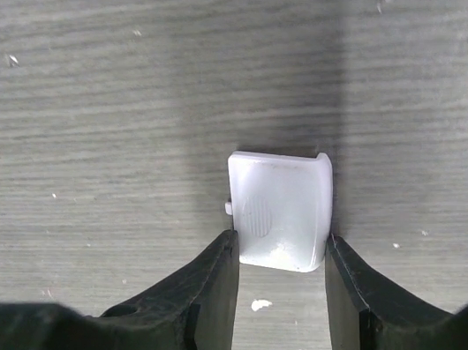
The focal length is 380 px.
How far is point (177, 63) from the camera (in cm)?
11.9
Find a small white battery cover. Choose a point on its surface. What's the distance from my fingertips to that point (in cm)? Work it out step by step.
Where the fingertips would meet: at (283, 243), depth ~ 14.9 cm
Small white battery cover: at (281, 211), depth ~ 13.7 cm
Ahead = object depth - fingertip depth = 13.7 - 14.9 = -1.2 cm
Right of the fingertips ~ 0.0 cm
Down from the fingertips ~ -1.3 cm
Total distance = sqrt(ahead**2 + right**2 + down**2) = sqrt((-1.2)**2 + 0.0**2 + (-1.3)**2) = 1.8 cm
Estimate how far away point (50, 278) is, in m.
0.179
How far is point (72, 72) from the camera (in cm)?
12.4
